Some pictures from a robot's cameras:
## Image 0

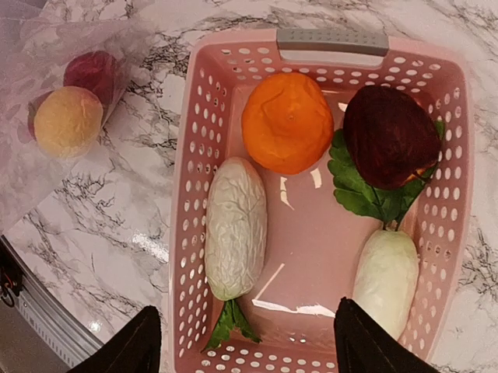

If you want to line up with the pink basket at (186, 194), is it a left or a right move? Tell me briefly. I'd say left.
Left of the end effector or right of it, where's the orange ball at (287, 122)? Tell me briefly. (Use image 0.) Right!
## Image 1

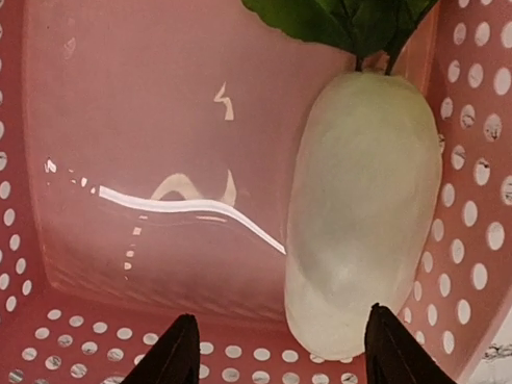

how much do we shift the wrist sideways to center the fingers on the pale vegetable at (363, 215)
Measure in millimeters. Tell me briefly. Best guess: 27 mm to the right.
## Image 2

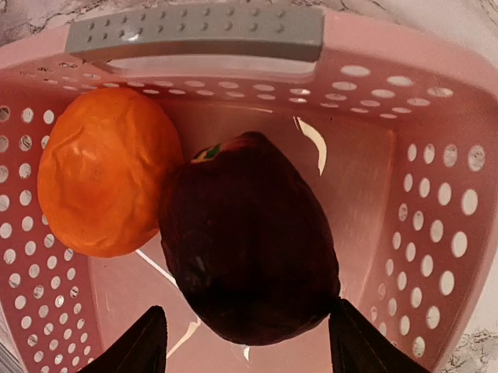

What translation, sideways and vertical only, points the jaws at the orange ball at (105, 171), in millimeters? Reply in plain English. Needs 57 mm to the left and 49 mm up to point at the orange ball at (105, 171).
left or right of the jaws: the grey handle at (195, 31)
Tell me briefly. It's left for the grey handle at (195, 31).
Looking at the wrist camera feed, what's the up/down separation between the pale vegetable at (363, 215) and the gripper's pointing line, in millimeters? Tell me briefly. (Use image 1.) It's 22 mm up.
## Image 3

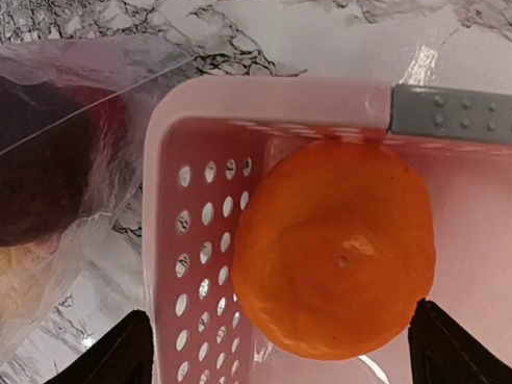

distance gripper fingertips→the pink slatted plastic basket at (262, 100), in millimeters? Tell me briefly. roughly 64 mm
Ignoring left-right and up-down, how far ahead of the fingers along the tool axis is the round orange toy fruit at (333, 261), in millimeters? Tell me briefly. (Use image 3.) Close to 21 mm.
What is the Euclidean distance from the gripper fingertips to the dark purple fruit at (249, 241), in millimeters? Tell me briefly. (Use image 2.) About 40 mm from the dark purple fruit at (249, 241).
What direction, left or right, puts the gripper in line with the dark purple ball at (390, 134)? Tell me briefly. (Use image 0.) Easy: right.
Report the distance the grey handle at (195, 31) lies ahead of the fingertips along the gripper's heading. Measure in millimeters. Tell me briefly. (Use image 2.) About 10 mm along the axis.
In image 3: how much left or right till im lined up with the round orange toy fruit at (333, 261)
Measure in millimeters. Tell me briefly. Close to 18 mm to the right.
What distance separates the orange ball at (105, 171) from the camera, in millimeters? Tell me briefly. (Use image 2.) Somewhere near 99 mm.
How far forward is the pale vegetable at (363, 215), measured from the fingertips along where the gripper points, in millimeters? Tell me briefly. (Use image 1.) 26 mm from the fingertips.
